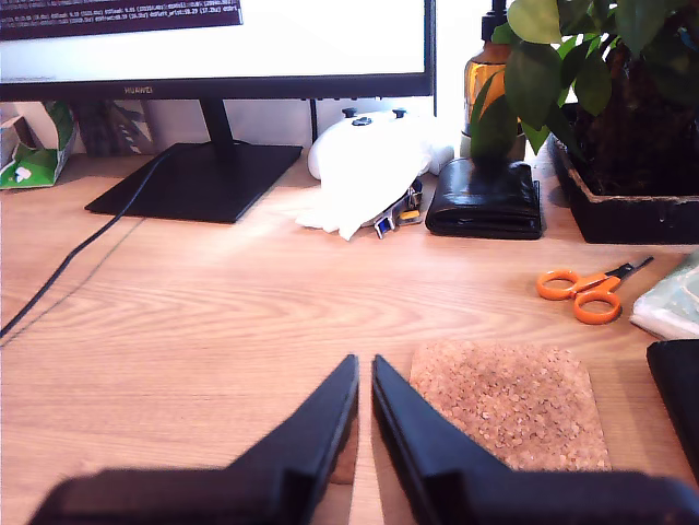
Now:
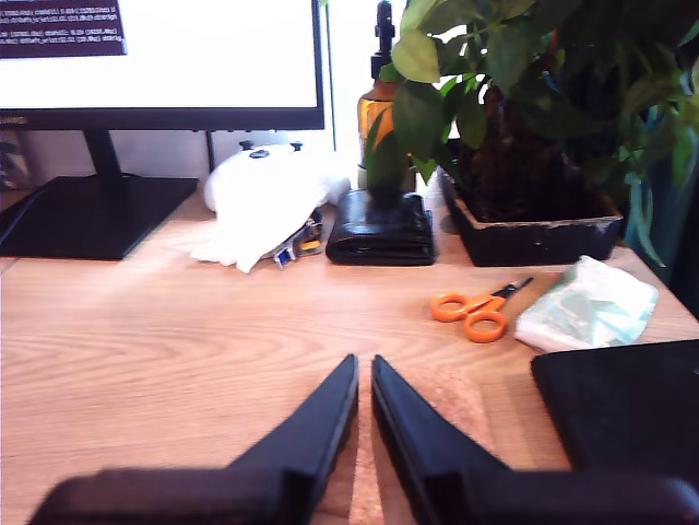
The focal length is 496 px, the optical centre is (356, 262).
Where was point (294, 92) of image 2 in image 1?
[402, 57]
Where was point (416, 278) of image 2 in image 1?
[521, 252]
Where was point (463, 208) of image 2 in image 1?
[577, 179]
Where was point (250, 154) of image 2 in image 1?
[353, 122]
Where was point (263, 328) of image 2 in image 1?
[364, 295]
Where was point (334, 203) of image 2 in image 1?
[435, 173]
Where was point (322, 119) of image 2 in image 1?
[429, 85]
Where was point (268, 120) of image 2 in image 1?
[371, 87]
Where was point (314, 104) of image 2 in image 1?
[420, 69]
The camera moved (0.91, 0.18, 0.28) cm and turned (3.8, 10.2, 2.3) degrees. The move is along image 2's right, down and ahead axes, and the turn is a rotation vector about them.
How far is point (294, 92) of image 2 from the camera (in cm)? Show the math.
Same point in image 1: (402, 57)
Lens distortion: small
Without the rotation = (402, 57) rotated by (-3.8, -10.2, -2.3) degrees = (306, 95)
Shift in x = 306 - 294 = 12 px
Pixels from centre = 306 - 356 = -50 px
Depth = (focal length * move right - pixels from centre * move ahead) / shift = (496 * 0.91 - (-50) * 0.28) / 12 = (451.36 - (-14)) / 12 = 465.36 / 12 = 38.8 cm
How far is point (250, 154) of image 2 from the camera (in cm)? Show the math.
Same point in image 1: (353, 122)
Lens distortion: small
Without the rotation = (353, 122) rotated by (-3.8, -10.2, -2.3) degrees = (259, 157)
Shift in x = 259 - 250 = 9 px, too small to triangulate
Depth ≈ 55.1 cm
